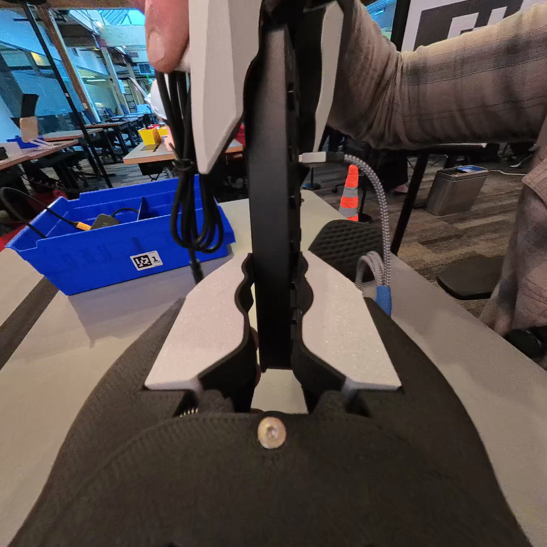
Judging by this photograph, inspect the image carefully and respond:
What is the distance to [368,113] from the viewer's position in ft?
0.97

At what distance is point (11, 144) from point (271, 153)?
3649 millimetres

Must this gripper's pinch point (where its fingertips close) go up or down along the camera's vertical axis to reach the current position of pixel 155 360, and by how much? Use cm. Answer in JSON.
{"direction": "down", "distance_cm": 3.6}

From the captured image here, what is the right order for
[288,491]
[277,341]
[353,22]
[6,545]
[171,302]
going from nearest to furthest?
[288,491] → [277,341] → [6,545] → [353,22] → [171,302]

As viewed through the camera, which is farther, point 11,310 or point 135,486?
point 11,310

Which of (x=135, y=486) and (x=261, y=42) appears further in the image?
(x=261, y=42)

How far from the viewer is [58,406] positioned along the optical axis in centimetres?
23.4

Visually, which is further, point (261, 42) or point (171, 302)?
point (171, 302)

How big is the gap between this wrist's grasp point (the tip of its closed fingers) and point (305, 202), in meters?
0.52

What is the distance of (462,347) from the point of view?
0.847 ft

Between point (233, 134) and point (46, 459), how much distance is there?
30.1 cm

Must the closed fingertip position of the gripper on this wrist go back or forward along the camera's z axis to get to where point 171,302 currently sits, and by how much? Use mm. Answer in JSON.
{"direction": "forward", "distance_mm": 202}

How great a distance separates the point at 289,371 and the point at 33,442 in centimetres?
24.4

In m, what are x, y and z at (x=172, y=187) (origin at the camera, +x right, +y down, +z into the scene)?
(-0.222, -0.189, 0.506)

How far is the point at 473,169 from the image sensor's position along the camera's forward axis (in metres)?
2.19

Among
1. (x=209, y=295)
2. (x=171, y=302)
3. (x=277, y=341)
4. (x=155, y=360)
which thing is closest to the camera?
(x=155, y=360)

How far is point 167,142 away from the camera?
1.50 meters

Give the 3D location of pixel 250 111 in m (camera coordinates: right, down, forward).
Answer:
(-0.010, -0.072, 0.103)

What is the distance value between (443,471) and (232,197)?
295.1 centimetres

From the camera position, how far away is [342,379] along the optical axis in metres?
0.06

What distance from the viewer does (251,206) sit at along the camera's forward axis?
115 millimetres

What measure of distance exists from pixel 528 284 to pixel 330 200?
8.751 ft

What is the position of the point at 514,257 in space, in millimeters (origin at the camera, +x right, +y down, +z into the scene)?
(286, -19, 272)

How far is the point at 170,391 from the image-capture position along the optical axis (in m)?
0.06

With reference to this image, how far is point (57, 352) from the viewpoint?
0.28 metres

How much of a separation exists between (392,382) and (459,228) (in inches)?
102.28

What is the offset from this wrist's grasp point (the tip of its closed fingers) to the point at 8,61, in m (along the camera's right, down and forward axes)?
(-5.696, -4.529, 4.783)
